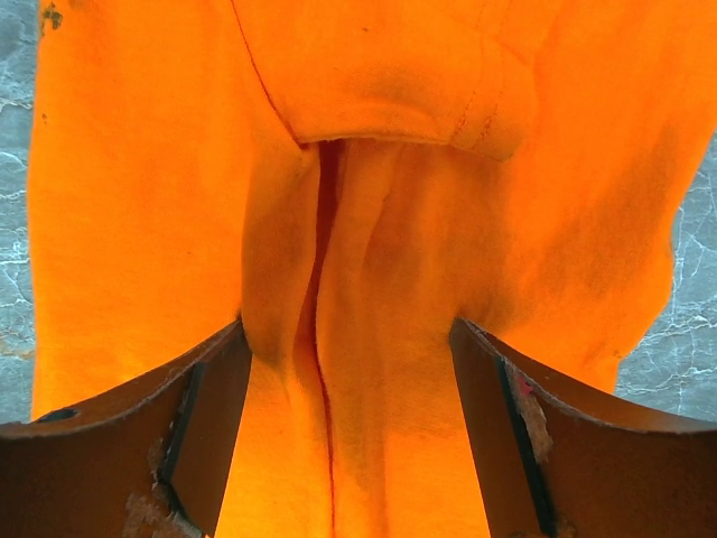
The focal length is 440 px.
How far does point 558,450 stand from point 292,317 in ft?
0.283

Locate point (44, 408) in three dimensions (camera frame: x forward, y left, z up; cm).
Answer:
(14.6, 10.5, -4.6)

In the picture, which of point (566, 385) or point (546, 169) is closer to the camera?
point (566, 385)

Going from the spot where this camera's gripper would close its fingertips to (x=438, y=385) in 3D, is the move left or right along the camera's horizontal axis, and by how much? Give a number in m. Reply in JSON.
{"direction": "right", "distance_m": 0.030}

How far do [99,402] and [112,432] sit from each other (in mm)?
20

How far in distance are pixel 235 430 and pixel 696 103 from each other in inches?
6.64

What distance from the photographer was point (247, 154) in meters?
0.128

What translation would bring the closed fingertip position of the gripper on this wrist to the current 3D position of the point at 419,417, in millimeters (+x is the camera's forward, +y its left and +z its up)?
(6, -24, -31)

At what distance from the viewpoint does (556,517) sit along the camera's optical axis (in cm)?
7.4

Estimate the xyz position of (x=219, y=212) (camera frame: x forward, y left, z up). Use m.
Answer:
(0.136, 0.043, 0.018)

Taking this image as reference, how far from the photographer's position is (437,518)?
0.162 m

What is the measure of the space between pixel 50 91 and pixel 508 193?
5.45 inches

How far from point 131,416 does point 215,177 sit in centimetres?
8.0

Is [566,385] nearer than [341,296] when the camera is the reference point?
Yes

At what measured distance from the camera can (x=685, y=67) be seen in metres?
0.128

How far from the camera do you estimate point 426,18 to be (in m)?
0.111

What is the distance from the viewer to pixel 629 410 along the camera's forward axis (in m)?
0.074

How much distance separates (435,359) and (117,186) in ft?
0.382

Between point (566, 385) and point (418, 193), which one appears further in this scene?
point (418, 193)

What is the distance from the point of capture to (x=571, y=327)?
144mm

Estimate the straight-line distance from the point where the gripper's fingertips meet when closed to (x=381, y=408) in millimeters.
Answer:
30

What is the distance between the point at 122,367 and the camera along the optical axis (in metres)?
0.147

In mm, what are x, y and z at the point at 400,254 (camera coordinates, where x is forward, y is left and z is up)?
(139, -14, 5)

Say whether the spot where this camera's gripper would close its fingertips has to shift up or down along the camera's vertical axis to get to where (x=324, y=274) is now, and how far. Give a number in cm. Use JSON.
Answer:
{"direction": "up", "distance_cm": 1.9}

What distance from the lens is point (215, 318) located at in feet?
0.475
